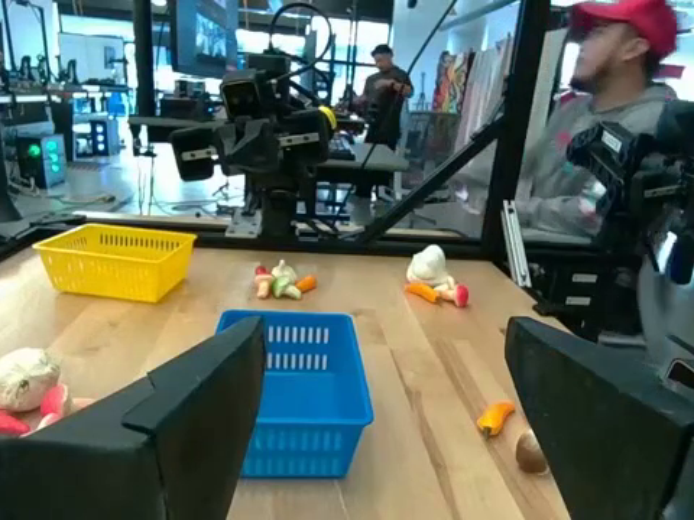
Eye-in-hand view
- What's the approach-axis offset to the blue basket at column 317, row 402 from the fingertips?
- 231 mm more.
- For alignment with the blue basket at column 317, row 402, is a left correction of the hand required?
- yep
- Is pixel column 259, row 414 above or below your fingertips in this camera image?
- In the camera image, pixel column 259, row 414 is below the fingertips.
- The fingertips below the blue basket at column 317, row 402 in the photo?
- Nope.
